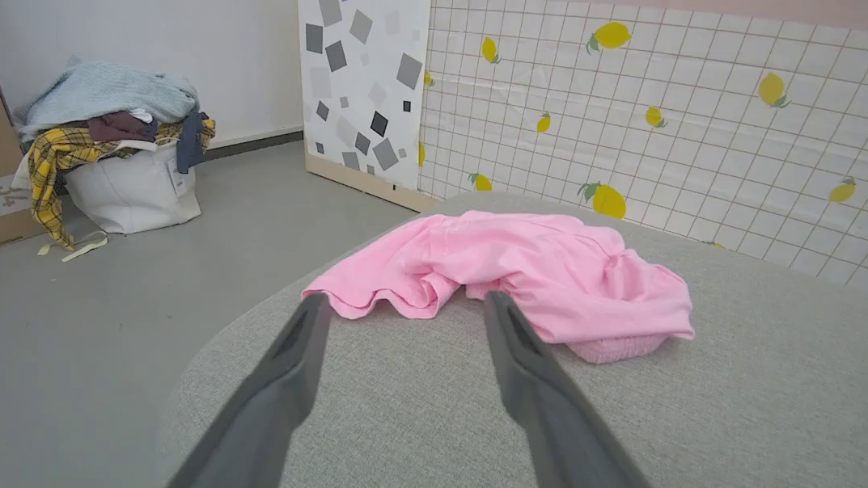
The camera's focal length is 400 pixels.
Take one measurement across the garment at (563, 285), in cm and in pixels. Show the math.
Real span: about 25.6 cm
Endpoints: (361, 249), (691, 309)
Apparent span = sqrt((691 - 361)^2 + (309 - 249)^2) = 335 px
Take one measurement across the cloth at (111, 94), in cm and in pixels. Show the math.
Real span: about 48.8 cm
Endpoints: (21, 106), (190, 84)
Apparent span = sqrt((190 - 21)^2 + (106 - 84)^2) = 170 px
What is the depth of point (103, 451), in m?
0.611
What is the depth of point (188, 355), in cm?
78.2
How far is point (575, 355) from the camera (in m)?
0.278
